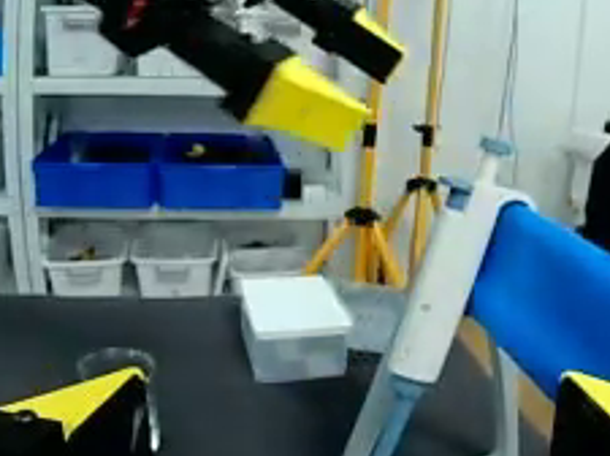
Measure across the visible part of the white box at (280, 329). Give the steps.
Real size ≈ 11.2 cm
Endpoints: (242, 329), (351, 329)
Size in the image = 351 − 242 = 109 px
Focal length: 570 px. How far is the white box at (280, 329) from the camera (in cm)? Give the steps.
Depth = focal length × real size ÷ size in the image = 570 × 11.2 ÷ 109 = 58.6 cm
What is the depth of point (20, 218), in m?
1.727
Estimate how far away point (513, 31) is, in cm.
256.6
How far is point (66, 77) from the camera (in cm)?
169.4
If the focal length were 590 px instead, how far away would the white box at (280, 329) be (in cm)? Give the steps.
Depth = focal length × real size ÷ size in the image = 590 × 11.2 ÷ 109 = 60.6 cm
